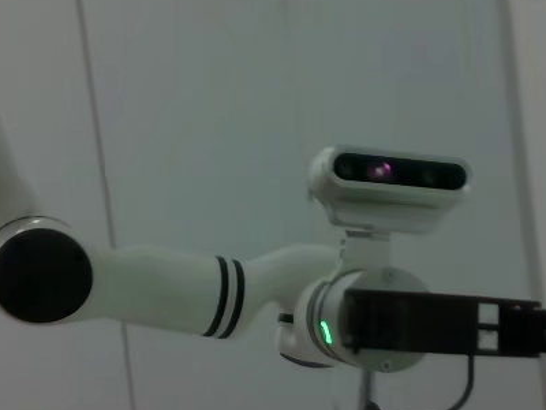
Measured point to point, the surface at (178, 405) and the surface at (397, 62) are 73 cm apart.
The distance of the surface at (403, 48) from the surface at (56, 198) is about 68 cm.
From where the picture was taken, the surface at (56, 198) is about 154 cm away.
